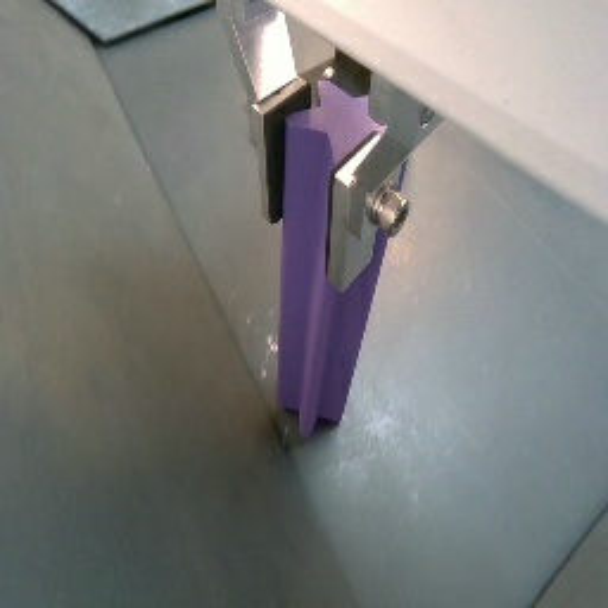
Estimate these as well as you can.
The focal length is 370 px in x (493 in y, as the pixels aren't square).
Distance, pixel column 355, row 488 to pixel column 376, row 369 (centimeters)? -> 6.3
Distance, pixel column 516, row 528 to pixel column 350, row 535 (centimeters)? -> 9.8
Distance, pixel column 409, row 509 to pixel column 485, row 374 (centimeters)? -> 9.2
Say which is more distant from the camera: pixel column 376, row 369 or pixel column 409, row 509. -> pixel column 376, row 369
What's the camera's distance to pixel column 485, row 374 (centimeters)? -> 25.6
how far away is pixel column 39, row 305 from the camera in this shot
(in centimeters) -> 17.2
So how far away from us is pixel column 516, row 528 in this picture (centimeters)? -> 21.5
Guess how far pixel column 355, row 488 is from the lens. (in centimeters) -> 22.5
